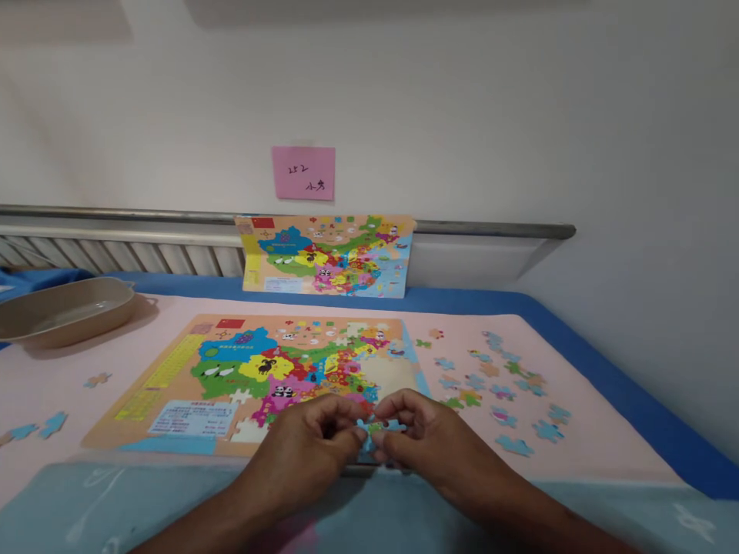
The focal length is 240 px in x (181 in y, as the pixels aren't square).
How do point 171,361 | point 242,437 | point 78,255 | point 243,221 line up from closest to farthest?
point 242,437
point 171,361
point 243,221
point 78,255

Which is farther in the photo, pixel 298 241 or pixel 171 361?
pixel 298 241

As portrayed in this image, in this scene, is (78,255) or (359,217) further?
(78,255)

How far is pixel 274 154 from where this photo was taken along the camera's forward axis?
519mm

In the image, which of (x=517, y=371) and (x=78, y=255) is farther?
(x=78, y=255)

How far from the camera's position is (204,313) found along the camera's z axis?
503 millimetres

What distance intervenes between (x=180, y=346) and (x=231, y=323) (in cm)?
10.6

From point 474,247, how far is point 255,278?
59.7 centimetres

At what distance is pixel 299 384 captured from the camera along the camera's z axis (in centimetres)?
35.7

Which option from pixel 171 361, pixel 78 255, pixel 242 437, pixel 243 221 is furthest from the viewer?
pixel 78 255

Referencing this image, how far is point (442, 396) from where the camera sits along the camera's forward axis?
379 millimetres

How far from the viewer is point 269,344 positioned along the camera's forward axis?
431 millimetres

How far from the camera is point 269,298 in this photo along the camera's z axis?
608 millimetres

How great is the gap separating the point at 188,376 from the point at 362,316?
0.353 meters

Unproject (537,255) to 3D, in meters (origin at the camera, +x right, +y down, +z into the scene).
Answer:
(0.425, -0.074, 0.715)

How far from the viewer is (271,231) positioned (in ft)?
1.862

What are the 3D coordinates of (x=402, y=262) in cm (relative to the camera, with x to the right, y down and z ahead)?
(7.7, -4.8, 61.9)

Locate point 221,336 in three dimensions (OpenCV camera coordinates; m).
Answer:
(-0.292, 0.158, 0.438)

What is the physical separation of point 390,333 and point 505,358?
0.650 ft

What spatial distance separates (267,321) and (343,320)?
164 millimetres

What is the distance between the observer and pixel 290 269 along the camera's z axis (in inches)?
24.69

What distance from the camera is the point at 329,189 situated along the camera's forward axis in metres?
0.584

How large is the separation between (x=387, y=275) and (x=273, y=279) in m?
0.301
